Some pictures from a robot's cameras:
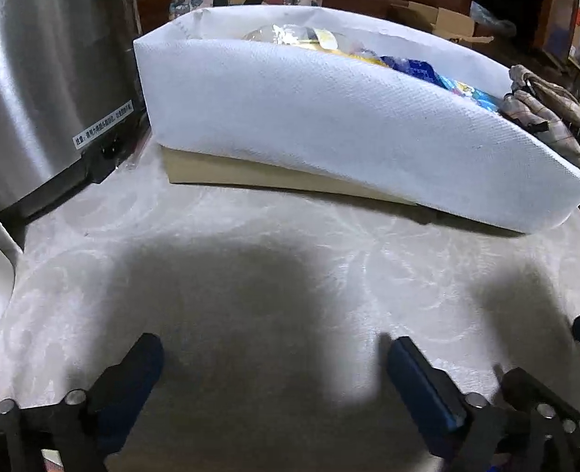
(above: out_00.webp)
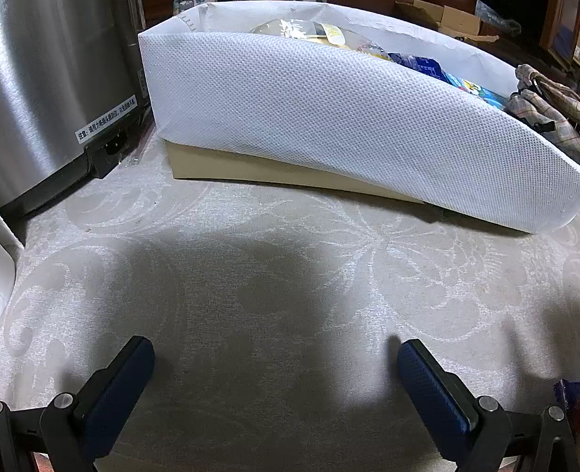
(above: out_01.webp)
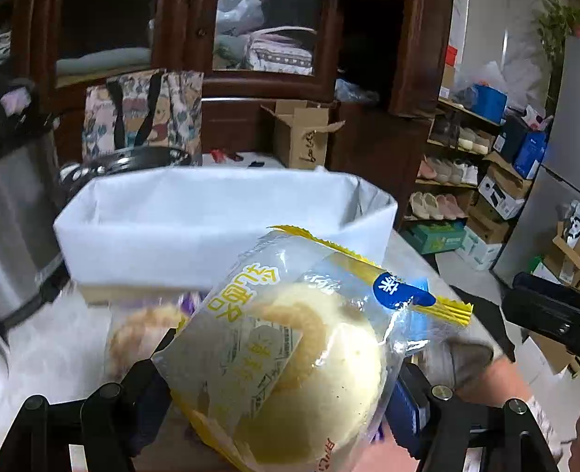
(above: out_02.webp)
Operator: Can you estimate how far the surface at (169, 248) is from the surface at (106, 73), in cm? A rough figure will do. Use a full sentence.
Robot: The surface at (169, 248) lies at a distance from the surface at (106, 73) of about 62 centimeters.
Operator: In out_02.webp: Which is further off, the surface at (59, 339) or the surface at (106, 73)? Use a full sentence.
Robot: Given the surface at (59, 339) and the surface at (106, 73), the farther one from the lens is the surface at (106, 73).
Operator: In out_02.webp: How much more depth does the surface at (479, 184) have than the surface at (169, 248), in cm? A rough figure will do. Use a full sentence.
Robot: The surface at (479, 184) sits deeper in the scene than the surface at (169, 248), by 108 centimeters.
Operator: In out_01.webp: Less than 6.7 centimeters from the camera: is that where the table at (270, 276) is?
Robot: no
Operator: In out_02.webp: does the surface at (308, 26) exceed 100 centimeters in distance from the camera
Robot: no
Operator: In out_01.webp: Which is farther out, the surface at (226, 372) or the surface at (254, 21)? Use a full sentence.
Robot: Comparing the surface at (226, 372) with the surface at (254, 21), the object at greater depth is the surface at (254, 21).
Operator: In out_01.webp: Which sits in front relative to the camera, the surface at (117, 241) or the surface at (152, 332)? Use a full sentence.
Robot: Comparing how far the surface at (117, 241) and the surface at (152, 332) are from the camera, the nearer is the surface at (152, 332).
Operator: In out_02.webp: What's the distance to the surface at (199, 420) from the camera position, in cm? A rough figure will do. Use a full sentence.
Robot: The range from the camera to the surface at (199, 420) is 7 centimeters.
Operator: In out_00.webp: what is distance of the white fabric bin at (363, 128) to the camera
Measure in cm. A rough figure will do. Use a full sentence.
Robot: Seen from the camera, the white fabric bin at (363, 128) lies at a depth of 11 centimeters.
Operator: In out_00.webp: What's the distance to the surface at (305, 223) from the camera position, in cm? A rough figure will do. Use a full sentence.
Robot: Measured from the camera, the surface at (305, 223) is 16 centimeters away.
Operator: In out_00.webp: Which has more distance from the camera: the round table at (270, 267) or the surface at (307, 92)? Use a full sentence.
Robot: Ranking the surface at (307, 92) and the round table at (270, 267) by depth, the farther comes out as the round table at (270, 267).
